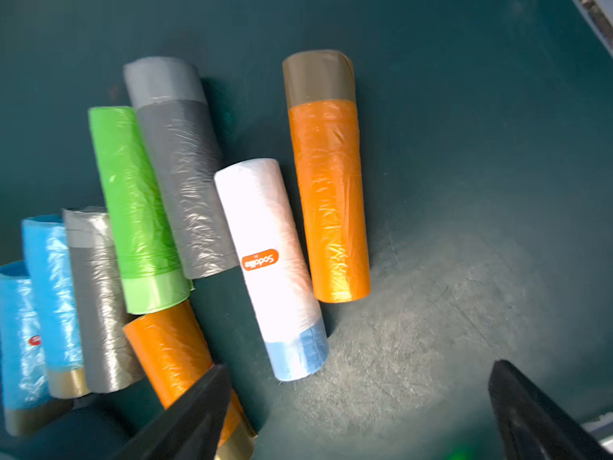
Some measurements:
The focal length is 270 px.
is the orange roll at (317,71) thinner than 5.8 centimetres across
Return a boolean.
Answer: true
